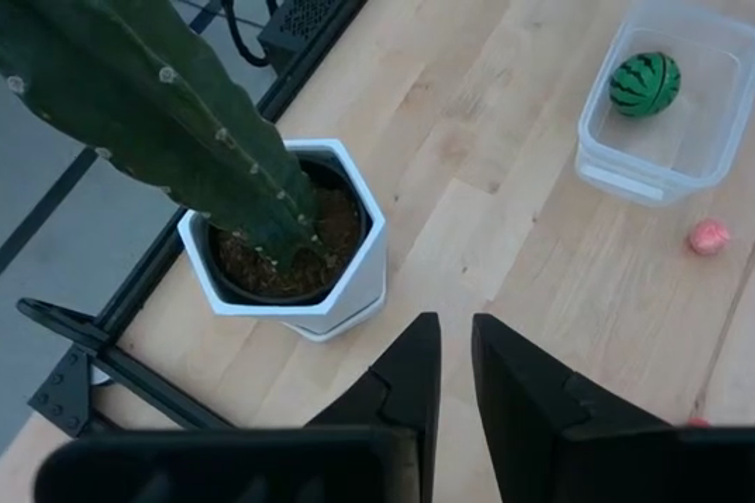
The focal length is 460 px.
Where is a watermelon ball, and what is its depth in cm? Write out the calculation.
Position in the image: (644, 83)
Edge pixels: (631, 57), (658, 111)
Size in pixels = √((658 - 631)² + (111 - 57)²) = 60 px
Physical size ≈ 5.9 cm
Distance from the camera = focal length × physical size / size in pixels = 460 × 5.9 / 60 = 45.2 cm
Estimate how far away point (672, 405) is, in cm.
38.1
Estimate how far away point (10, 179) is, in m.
1.528
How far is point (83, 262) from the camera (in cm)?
141.4
